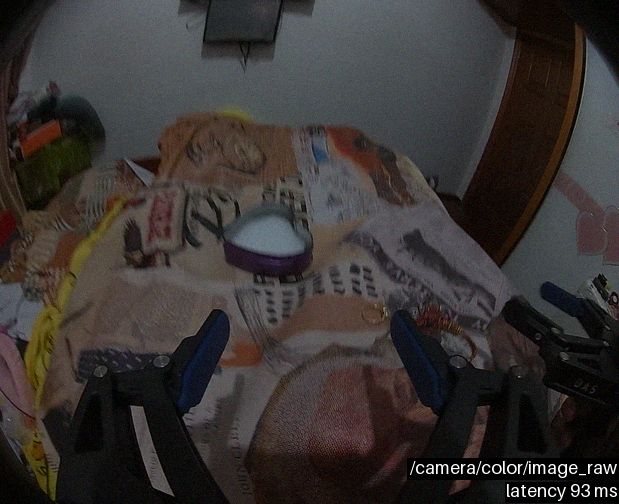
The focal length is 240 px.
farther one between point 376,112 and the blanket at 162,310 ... point 376,112
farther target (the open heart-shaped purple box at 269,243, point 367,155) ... point 367,155
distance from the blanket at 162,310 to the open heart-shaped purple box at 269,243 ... 0.141m
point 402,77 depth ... 1.196m
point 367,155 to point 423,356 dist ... 0.706m
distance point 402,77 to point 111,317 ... 1.795m
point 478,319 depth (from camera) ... 0.191m
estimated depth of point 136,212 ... 0.276m
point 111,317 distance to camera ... 0.175m
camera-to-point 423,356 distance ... 0.075m
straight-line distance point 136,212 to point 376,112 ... 1.558m
